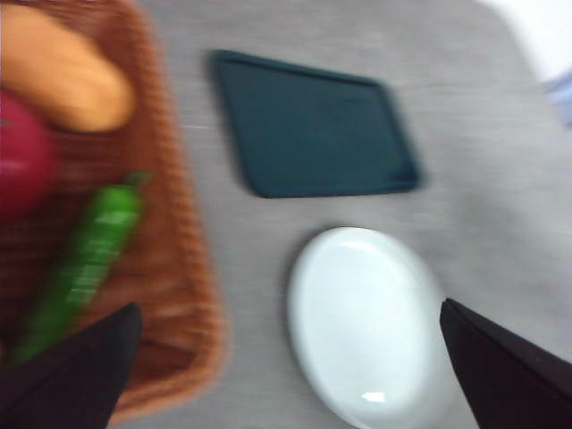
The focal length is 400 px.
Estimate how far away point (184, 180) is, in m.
0.287
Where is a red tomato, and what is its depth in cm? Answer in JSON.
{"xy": [27, 147], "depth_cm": 23.3}
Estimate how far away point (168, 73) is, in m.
0.389
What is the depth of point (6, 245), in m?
0.260
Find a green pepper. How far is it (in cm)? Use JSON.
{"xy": [112, 214], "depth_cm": 27.0}
